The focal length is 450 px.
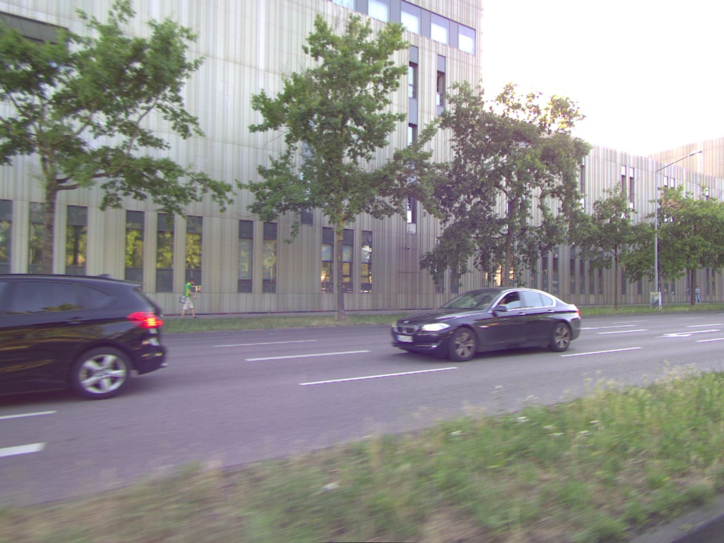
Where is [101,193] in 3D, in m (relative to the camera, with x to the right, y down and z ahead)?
(-9.84, -2.83, 17.05)

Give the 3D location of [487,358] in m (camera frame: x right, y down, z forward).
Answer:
(2.45, 1.63, 8.61)

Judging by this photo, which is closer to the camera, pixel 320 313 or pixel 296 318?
pixel 296 318

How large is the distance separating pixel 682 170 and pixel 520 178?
39.4 m

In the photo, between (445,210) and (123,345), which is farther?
(445,210)

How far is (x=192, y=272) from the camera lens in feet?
72.8

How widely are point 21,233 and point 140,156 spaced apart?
808cm

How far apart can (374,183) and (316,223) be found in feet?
24.6

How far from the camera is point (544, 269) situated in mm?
35416

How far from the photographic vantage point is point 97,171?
55.8 ft

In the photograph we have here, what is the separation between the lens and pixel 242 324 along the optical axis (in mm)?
15485

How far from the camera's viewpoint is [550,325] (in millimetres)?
10301

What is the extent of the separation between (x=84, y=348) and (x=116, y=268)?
16.8 meters

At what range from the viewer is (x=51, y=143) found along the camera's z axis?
13741 mm

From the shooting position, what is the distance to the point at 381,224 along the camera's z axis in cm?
2777

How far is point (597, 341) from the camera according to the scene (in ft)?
37.4

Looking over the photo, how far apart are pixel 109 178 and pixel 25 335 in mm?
13324

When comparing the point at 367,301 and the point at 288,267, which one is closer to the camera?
the point at 288,267

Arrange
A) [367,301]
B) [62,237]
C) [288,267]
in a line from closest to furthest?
[62,237]
[288,267]
[367,301]

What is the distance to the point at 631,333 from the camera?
1344 centimetres

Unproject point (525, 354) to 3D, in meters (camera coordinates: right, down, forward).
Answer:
(3.39, 1.66, 9.14)

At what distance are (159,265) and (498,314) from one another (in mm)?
17615

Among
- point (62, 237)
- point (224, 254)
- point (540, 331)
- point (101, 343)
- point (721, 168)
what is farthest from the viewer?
point (721, 168)
